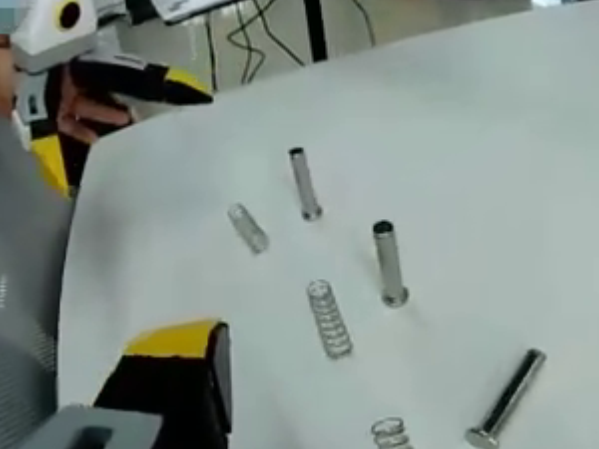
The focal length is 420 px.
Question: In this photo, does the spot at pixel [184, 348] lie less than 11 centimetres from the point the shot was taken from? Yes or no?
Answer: Yes.

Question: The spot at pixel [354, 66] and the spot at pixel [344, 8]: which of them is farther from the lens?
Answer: The spot at pixel [344, 8].

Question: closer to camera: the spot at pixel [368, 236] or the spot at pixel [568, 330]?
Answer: The spot at pixel [568, 330].

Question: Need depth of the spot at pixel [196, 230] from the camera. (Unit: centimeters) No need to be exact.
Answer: 36 centimetres.

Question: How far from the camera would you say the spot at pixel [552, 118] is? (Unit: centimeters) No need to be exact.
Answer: 37 centimetres.

